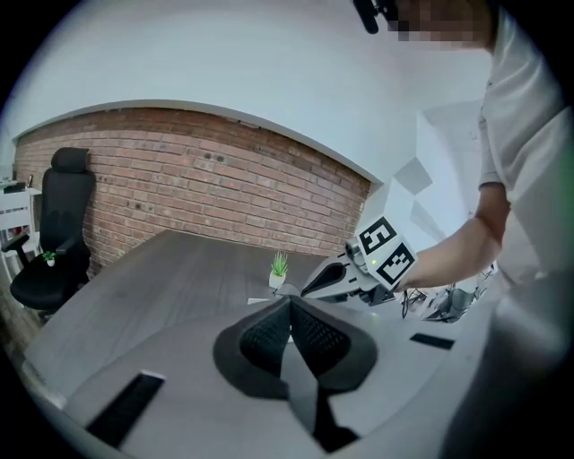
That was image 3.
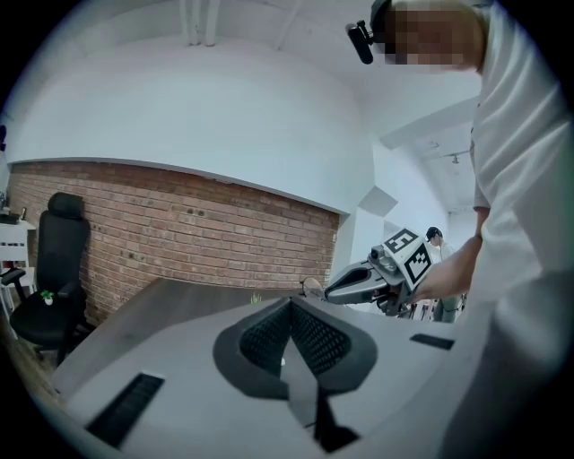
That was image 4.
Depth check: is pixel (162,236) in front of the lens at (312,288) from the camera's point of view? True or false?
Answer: false
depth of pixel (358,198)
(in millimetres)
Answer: Roughly 1004 mm from the viewpoint.
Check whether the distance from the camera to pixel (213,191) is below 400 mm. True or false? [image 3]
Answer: false
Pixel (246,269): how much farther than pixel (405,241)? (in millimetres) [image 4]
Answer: Depth difference is 708 mm.
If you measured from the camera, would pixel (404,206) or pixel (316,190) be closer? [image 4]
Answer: pixel (316,190)
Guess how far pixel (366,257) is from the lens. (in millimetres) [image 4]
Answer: I'd estimate 1053 mm.
